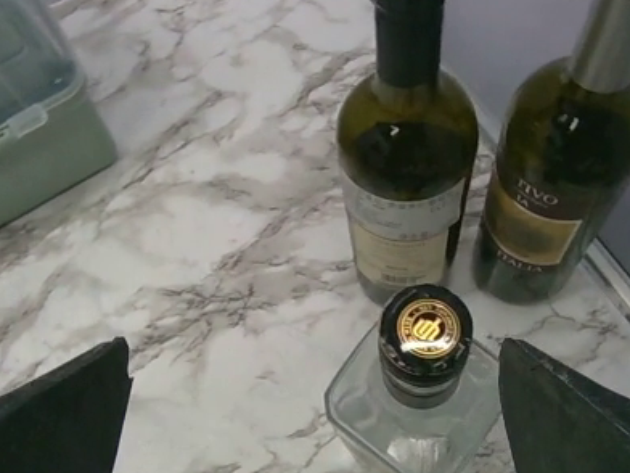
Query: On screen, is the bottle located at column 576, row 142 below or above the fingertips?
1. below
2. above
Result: 2
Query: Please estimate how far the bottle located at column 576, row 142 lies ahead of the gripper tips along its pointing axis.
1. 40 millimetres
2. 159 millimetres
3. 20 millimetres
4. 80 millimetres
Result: 2
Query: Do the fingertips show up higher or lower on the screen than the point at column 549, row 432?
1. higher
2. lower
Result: 1
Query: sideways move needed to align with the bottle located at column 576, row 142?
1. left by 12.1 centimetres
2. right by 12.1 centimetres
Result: 2
